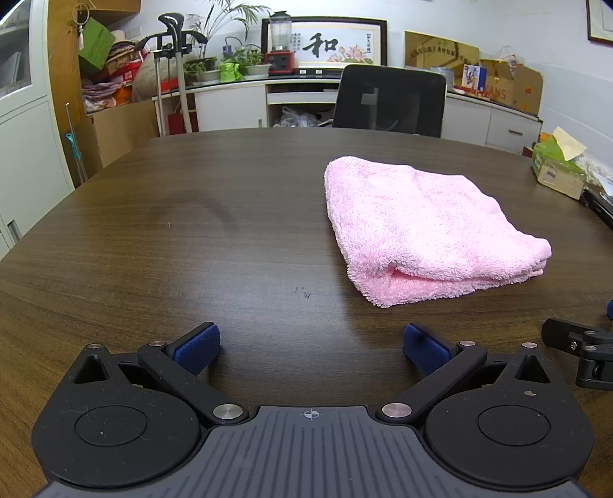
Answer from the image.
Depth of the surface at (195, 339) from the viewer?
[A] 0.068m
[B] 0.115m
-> B
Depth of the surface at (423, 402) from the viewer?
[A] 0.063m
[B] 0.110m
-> A
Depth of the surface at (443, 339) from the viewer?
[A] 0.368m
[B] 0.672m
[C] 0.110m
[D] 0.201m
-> C
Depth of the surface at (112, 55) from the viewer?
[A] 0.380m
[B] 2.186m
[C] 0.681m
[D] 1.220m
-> D
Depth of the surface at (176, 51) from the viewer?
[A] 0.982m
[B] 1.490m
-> A
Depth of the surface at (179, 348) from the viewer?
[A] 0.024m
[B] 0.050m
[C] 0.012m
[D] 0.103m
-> D
